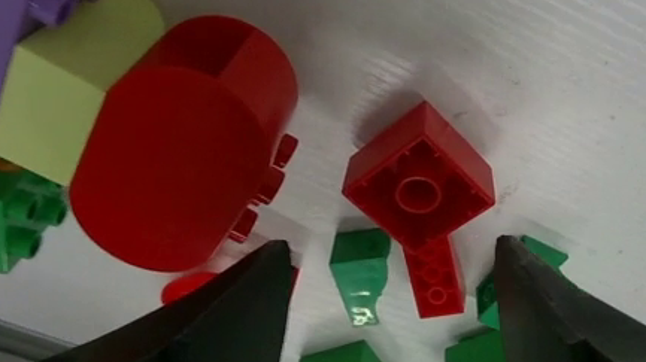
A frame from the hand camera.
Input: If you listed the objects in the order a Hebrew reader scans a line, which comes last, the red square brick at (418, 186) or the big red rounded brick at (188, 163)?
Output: the big red rounded brick
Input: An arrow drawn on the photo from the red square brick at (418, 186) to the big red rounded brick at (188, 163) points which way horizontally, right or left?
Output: left
